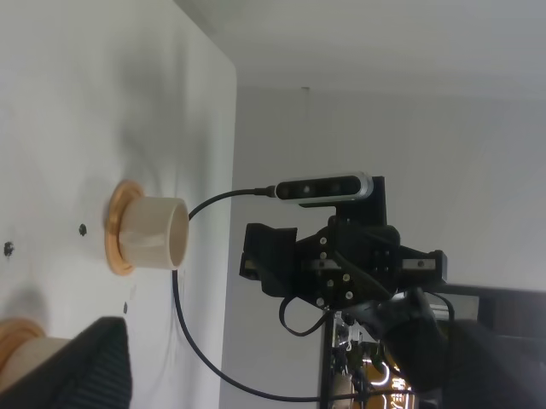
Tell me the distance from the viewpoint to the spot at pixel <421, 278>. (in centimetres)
37.1 cm
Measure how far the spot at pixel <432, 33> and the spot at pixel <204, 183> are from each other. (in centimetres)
34.8 cm
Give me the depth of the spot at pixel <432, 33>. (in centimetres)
66.2 cm
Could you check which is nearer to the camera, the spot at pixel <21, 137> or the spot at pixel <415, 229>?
The spot at pixel <21, 137>
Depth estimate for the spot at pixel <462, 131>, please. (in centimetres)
91.0 cm
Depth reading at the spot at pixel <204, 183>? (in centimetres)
66.6 cm
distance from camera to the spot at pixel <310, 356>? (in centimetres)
91.5 cm
